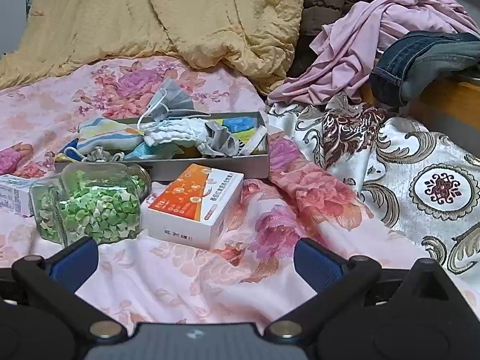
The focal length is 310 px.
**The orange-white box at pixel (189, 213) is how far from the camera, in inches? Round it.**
13 in

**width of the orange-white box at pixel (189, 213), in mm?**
88 mm

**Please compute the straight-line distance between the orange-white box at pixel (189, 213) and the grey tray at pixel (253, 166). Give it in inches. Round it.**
6 in

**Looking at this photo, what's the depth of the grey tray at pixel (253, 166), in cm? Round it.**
43 cm

